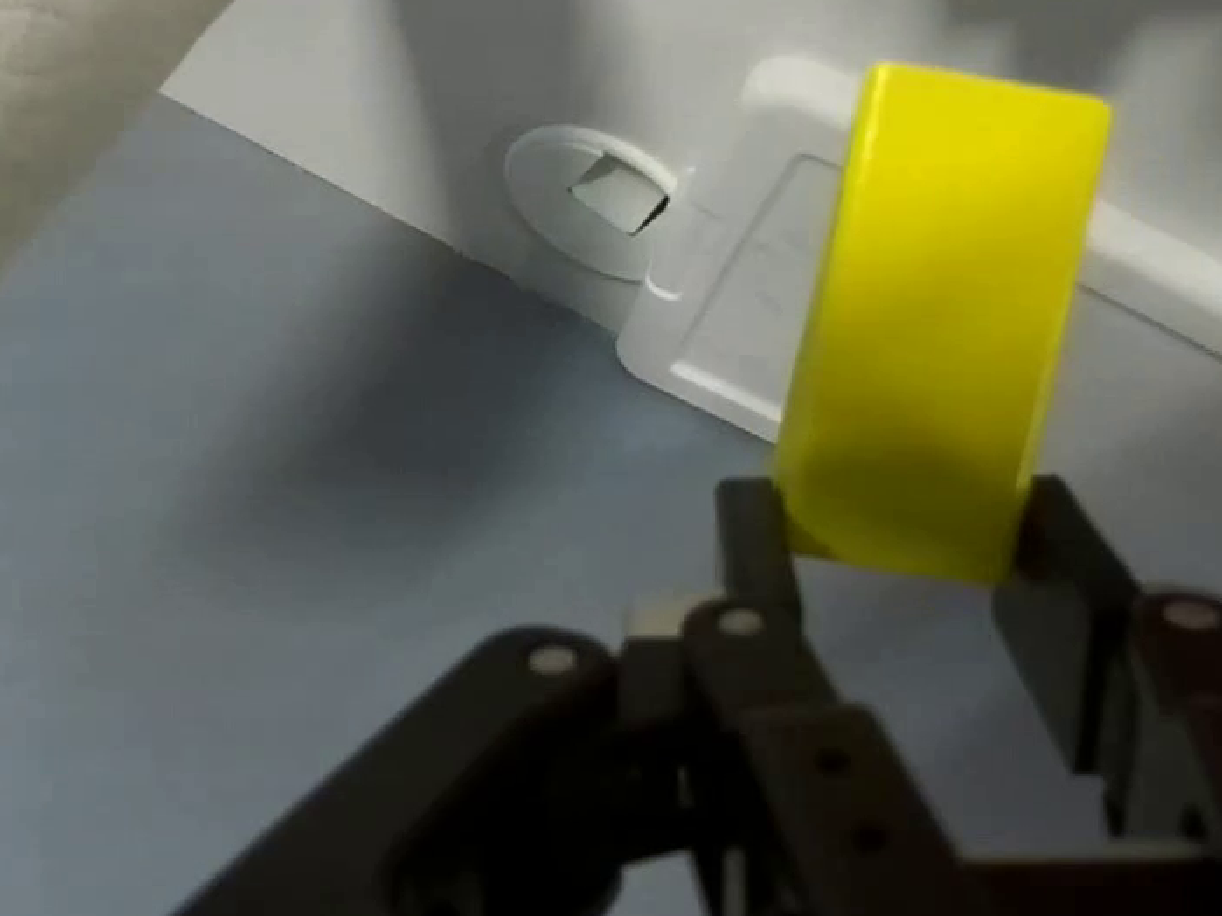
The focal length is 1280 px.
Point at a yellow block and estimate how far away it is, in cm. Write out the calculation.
Pixel: (971, 175)
Edges: (878, 567), (993, 81)
Size in the image = √((993 - 878)² + (567 - 81)²) = 499 px
True size ≈ 6.1 cm
Distance = focal length · true size / size in the image = 1280 · 6.1 / 499 = 15.6 cm
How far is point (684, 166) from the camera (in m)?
0.449
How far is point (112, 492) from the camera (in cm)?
47.4
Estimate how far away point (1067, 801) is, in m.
0.525
